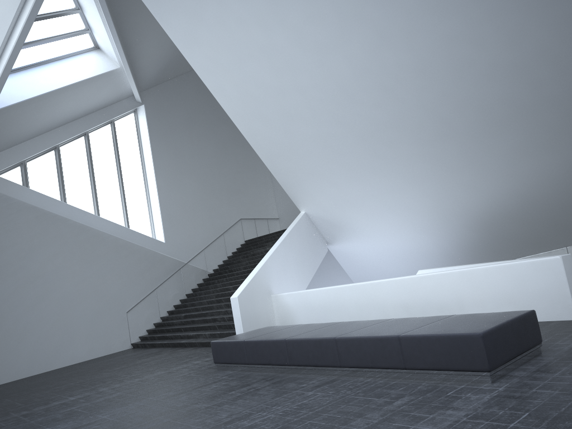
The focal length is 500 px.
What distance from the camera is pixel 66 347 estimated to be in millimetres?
15627

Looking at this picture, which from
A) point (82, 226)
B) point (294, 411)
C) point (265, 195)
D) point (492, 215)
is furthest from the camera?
point (265, 195)

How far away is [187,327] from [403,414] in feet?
38.9

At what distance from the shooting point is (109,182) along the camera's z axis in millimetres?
19116

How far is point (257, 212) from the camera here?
25.8m

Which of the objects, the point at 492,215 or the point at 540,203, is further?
the point at 492,215

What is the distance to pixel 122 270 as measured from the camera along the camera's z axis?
708 inches

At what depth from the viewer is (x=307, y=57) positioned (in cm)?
1092

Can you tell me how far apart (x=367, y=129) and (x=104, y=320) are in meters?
11.1

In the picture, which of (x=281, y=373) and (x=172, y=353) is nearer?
(x=281, y=373)

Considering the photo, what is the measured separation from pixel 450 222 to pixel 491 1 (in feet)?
23.7

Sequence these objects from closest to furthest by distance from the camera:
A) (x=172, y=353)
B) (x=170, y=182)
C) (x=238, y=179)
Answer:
1. (x=172, y=353)
2. (x=170, y=182)
3. (x=238, y=179)

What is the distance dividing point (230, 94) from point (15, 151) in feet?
24.2

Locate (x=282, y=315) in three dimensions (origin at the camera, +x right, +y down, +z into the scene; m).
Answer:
(-0.09, 2.85, 14.01)

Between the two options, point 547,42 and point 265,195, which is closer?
point 547,42

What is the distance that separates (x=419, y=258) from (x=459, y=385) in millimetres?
11434

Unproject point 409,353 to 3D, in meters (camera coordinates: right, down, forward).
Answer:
(1.57, 1.78, 6.31)

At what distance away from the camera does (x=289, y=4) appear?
9863 mm

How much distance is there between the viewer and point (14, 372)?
14.2m

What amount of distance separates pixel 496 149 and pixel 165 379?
27.3ft

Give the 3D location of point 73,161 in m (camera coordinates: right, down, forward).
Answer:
(-7.71, -1.94, 17.98)

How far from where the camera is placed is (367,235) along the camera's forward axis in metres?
17.2

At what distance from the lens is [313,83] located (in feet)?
38.0
